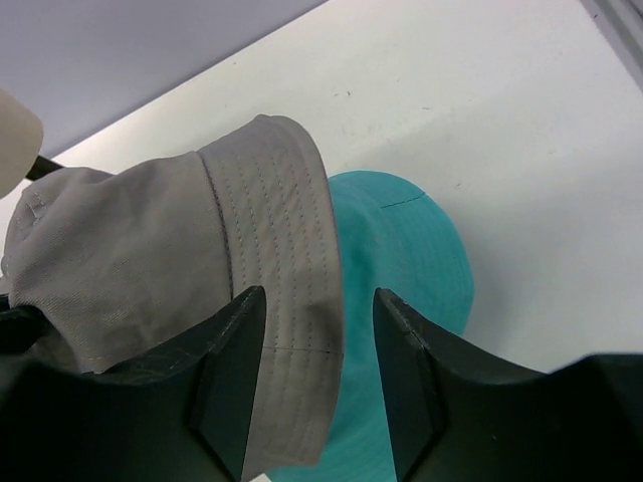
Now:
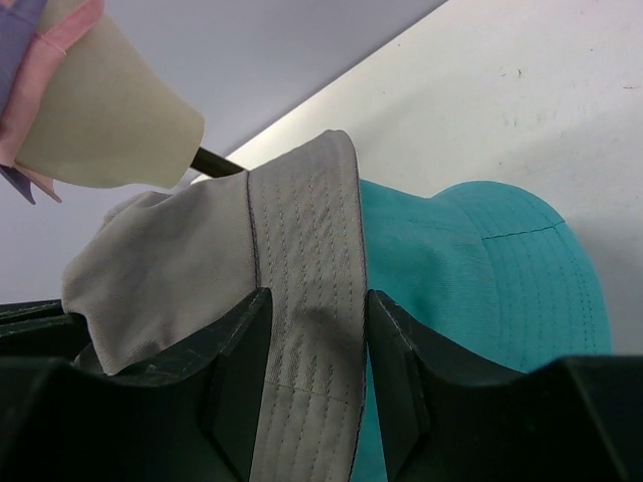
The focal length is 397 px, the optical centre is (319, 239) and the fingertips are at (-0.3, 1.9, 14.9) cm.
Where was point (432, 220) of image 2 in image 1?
[347, 193]
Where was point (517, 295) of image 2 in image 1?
[416, 251]
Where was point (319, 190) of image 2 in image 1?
[285, 167]
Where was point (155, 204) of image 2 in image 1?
[100, 181]
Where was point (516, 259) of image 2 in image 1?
[406, 222]
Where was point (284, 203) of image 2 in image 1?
[249, 179]
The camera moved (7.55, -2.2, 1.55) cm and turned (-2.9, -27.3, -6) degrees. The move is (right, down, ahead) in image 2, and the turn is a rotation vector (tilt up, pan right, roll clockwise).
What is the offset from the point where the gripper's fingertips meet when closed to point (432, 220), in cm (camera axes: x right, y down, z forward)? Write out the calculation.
In image 1: (347, 193)
Lens distortion: small
With the camera's turn undone = (347, 193) rotated by (2.9, 27.3, 6) degrees = (569, 177)
Parallax in x = 569 - 432 = 137 px
Pixels from centre = 569 - 319 = 250 px
Depth = (focal length · move right - pixels from centre · move ahead) / parallax = (397 · 7.55 - 250 · 1.55) / 137 = (2997.35 - 387.5) / 137 = 2609.85 / 137 = 19.1 cm
Right of the camera = (x - centre x) · depth / focal length = (432 - 319) · 19.1 / 397 = 5.4 cm
Down from the camera = (y - centre y) · depth / focal length = (220 - 239) · 19.1 / 397 = -0.9 cm
Offset = (right, down, depth) - fingertips = (5.4, -0.9, 19.1) - (-0.3, 1.9, 14.9) = (5.7, -2.8, 4.2) cm
Between the fingers? no
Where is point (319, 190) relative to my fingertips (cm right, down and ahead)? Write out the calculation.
In image 1: (285, 167)
Lens distortion: small
With the camera's turn undone = (285, 167) rotated by (2.9, 27.3, 6) degrees = (493, 146)
Parallax in x = 493 - 319 = 174 px
Pixels from centre = 493 - 319 = 174 px
Depth = (focal length · move right - pixels from centre · move ahead) / parallax = (397 · 7.55 - 174 · 1.55) / 174 = (2997.35 - 269.7) / 174 = 2727.65 / 174 = 15.7 cm
Right of the camera = (x - centre x) · depth / focal length = (319 - 319) · 15.7 / 397 = 0.0 cm
Down from the camera = (y - centre y) · depth / focal length = (190 - 239) · 15.7 / 397 = -1.9 cm
Offset = (right, down, depth) - fingertips = (0.0, -1.9, 15.7) - (-0.3, 1.9, 14.9) = (0.3, -3.8, 0.8) cm
Between the fingers? no
